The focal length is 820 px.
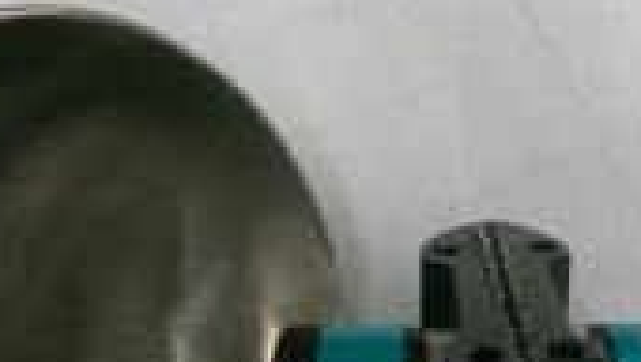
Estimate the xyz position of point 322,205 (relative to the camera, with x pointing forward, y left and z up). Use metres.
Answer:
(0.112, -0.001, -0.003)

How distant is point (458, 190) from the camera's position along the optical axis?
0.118 m

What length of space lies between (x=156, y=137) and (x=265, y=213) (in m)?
0.017

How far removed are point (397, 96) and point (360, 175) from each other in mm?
14

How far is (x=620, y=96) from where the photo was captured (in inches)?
4.77

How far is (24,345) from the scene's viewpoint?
0.101 metres

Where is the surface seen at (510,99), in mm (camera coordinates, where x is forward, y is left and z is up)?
(123, -29, 12)

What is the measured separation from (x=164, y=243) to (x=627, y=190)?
6.4 cm

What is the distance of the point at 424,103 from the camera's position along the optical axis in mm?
125

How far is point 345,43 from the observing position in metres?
0.132

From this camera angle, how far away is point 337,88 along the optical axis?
12.8 centimetres

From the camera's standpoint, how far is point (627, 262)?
0.359ft

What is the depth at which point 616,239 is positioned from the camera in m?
0.111

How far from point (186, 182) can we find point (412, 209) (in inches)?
1.27

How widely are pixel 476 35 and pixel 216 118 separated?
0.151ft

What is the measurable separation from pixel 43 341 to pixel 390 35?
0.224 feet

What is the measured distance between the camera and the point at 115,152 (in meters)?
0.107

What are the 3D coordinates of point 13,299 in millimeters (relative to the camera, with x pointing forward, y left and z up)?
(102, 37, -15)
